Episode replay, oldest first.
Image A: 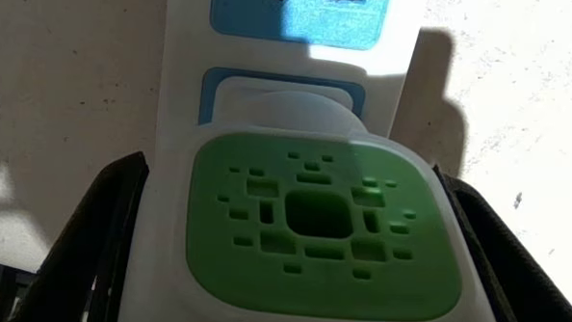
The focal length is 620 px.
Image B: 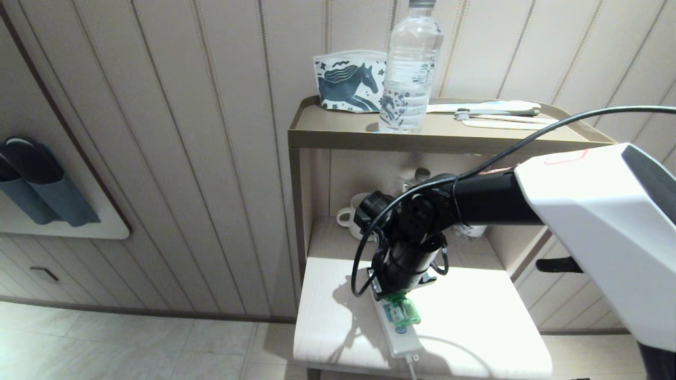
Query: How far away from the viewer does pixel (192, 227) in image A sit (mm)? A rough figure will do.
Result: 80
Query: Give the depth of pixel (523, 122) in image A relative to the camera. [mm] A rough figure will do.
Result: 181
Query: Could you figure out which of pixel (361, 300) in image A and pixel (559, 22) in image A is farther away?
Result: pixel (559, 22) in image A
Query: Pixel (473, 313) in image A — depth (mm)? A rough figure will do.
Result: 79
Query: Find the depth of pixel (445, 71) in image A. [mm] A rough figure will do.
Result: 173
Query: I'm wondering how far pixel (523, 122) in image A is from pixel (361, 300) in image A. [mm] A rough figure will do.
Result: 122
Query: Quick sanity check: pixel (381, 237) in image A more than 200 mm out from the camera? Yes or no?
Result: no
